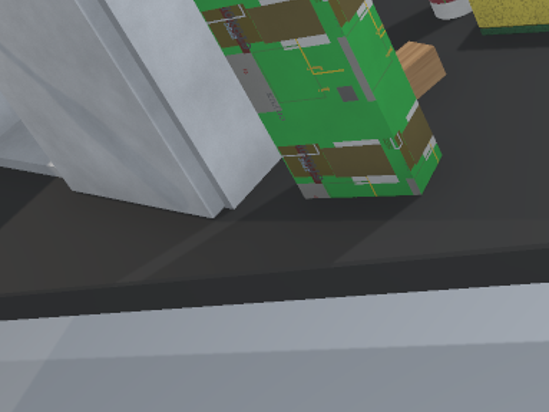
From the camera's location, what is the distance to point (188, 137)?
0.649 m

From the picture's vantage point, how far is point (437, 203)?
1.903 feet

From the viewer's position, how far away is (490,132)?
0.611m

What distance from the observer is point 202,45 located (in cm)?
64.7

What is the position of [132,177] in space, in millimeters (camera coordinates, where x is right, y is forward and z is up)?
(-109, 721, 22)

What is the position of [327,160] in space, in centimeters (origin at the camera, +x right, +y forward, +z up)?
(3.5, 61.1, 3.0)

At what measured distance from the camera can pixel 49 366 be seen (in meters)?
1.945

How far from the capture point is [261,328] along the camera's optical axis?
1.729 metres

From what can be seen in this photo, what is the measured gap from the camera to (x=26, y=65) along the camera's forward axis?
2.295ft

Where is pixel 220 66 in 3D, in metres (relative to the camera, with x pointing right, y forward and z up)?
(-0.039, 0.659, 0.098)

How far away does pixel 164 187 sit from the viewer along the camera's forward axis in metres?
0.697

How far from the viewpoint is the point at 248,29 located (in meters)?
0.561
